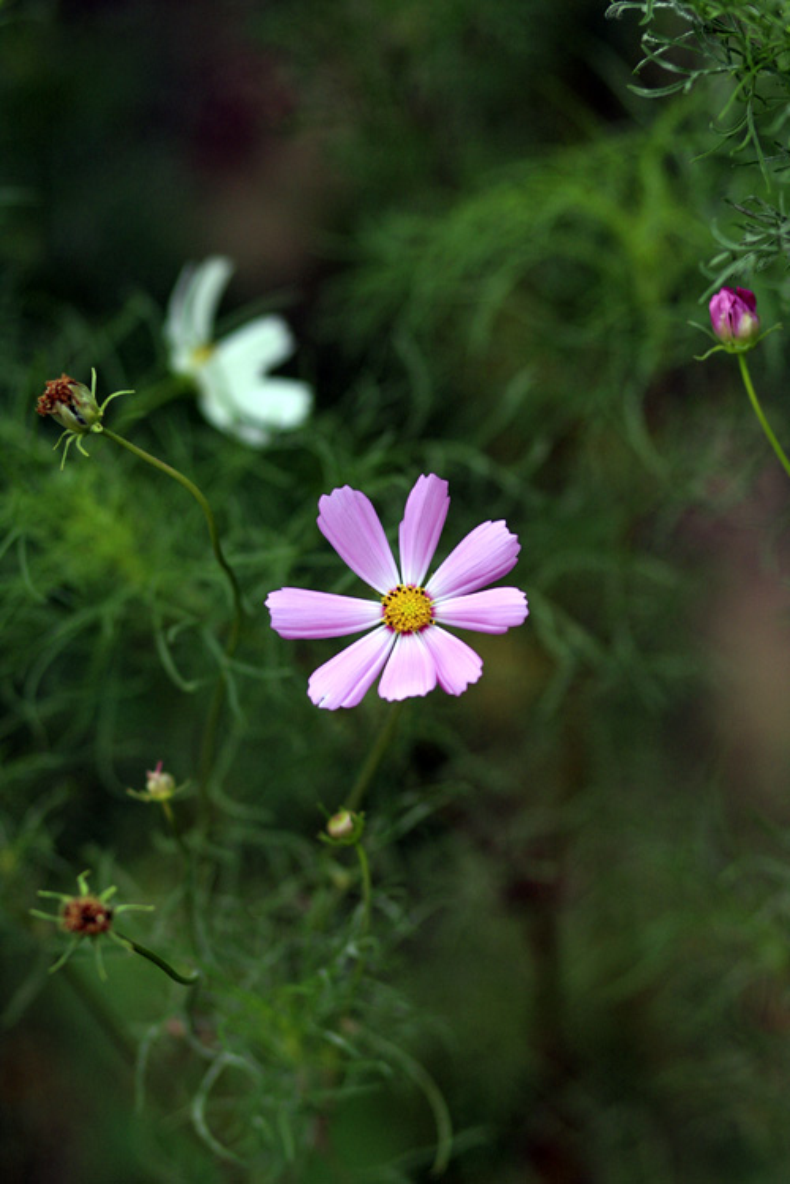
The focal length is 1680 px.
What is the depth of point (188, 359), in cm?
58.1
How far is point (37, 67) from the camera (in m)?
0.79
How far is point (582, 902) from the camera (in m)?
0.71
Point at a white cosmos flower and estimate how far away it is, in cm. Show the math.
Position in the image: (233, 359)
Endpoints: (180, 273), (277, 430)
Span in pixels = sqrt((277 - 180)^2 + (430 - 273)^2) = 185 px
True span: about 6.3 cm
Depth = focal length * true span / span in pixels = 1680 * 6.3 / 185 = 57.2 cm
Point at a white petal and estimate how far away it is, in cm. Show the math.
Position in the image: (250, 401)
Endpoints: (198, 389), (307, 415)
Span in pixels = sqrt((307 - 198)^2 + (415 - 389)^2) = 112 px
True span: about 3.8 cm
Depth = focal length * true span / span in pixels = 1680 * 3.8 / 112 = 57.0 cm
